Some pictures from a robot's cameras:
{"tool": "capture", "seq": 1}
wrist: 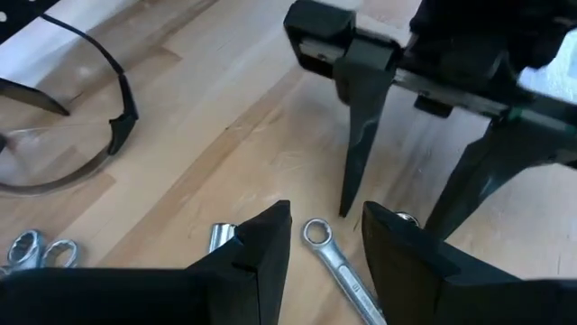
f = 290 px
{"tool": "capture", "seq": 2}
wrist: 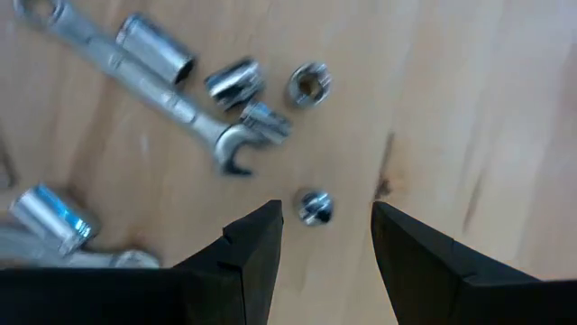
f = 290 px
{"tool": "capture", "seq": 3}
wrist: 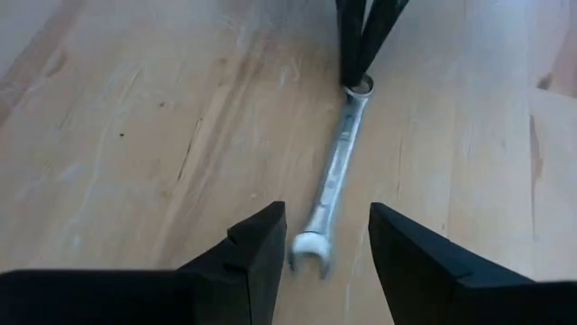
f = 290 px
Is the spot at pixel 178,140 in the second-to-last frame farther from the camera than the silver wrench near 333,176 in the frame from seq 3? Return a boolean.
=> False
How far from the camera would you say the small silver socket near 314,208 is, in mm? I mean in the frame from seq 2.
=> 131
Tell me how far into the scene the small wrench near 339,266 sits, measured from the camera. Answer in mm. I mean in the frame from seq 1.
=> 148
